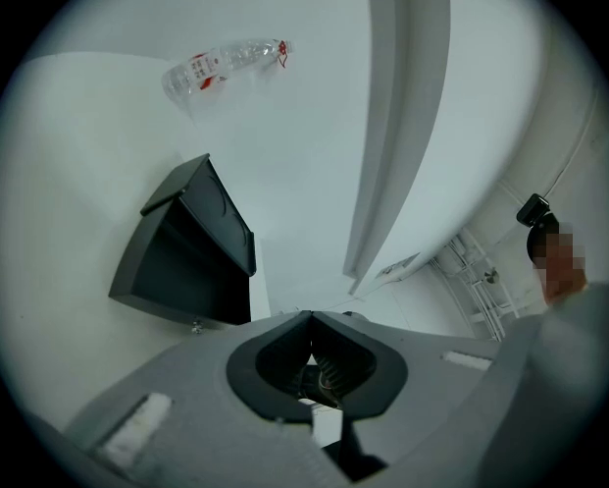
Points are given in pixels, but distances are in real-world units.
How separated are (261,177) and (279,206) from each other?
161 mm

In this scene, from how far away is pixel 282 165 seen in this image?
48.3cm

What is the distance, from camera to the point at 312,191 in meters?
0.61

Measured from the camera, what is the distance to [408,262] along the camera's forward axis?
5.040 feet

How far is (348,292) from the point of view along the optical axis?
1894 millimetres

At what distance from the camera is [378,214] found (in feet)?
2.61

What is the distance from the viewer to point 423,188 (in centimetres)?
51.5

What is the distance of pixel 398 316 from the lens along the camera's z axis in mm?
1698

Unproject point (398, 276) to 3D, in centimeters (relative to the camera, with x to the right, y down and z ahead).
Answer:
(131.4, 45.8, 183.8)

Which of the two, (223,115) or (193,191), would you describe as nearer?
(193,191)

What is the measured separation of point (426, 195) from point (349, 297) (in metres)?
1.64

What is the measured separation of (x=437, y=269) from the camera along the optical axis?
5.919ft

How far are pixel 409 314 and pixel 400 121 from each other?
7.288 feet

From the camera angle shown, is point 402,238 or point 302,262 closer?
point 402,238

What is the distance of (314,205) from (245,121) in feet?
1.43

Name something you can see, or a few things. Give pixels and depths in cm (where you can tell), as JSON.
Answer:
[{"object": "small knob", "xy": [197, 328]}, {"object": "box", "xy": [192, 251], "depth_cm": 23.4}]

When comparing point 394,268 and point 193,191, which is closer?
point 193,191

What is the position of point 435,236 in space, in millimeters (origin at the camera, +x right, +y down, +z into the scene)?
(1187, -67, 1072)
